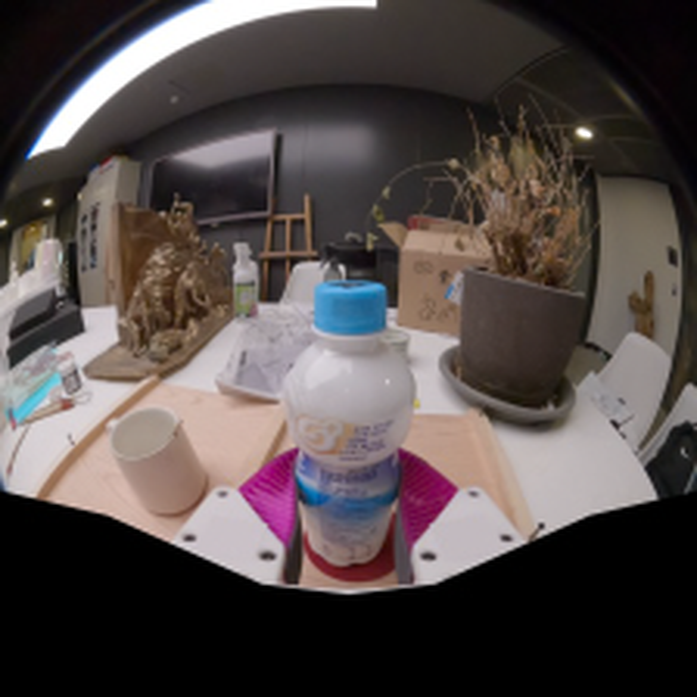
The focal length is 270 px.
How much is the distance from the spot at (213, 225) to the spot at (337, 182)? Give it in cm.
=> I'd say 124.2 centimetres.
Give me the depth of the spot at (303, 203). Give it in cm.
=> It's 214.7 centimetres away.
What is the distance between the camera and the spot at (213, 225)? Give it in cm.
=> The camera is 218.0 centimetres from the spot at (213, 225).
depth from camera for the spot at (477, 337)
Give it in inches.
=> 14.6 inches, roughly.
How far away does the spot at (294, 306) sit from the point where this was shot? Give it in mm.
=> Around 869 millimetres.
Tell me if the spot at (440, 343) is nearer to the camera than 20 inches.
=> No
